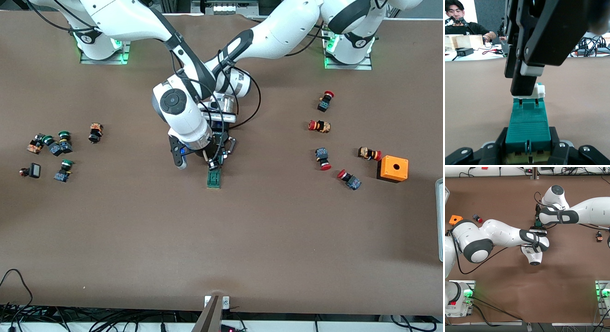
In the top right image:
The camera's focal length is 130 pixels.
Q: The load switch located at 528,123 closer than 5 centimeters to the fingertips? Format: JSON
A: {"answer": true}
